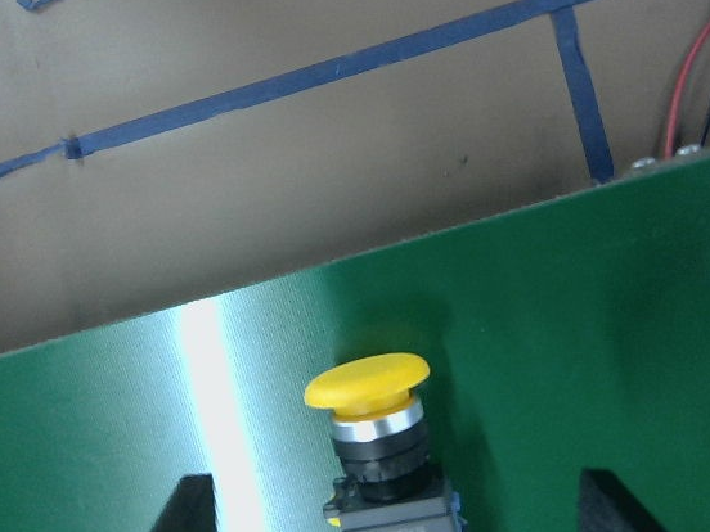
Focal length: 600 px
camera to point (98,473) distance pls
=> about 0.219m
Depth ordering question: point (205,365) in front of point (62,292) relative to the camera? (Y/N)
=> Y
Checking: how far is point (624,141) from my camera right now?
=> about 0.256m
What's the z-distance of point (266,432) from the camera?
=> about 0.210m
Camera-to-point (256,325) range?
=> about 0.209m
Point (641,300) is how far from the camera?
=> about 0.191m
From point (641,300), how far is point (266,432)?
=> about 0.132m
